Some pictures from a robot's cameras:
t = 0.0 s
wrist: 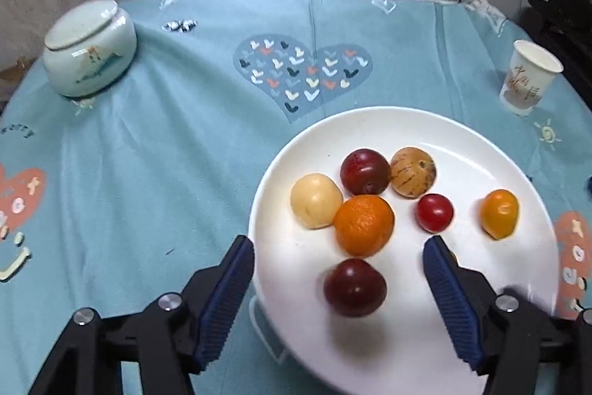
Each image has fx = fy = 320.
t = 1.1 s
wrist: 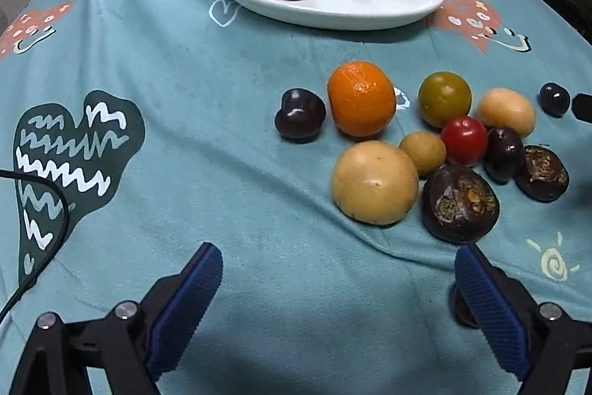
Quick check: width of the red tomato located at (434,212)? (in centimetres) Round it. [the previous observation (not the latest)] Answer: It's about 3 centimeters across.
